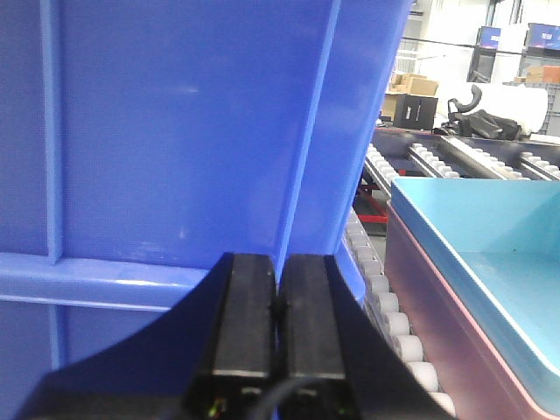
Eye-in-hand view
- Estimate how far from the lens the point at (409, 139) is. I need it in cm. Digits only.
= 136.6
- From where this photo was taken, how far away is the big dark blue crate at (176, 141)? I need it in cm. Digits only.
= 18.8
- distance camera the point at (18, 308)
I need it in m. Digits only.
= 0.212
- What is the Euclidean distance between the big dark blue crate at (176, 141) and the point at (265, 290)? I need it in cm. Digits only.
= 10.9
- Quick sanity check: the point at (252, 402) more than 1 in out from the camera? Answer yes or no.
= yes
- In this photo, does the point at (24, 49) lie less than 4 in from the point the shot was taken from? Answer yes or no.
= no
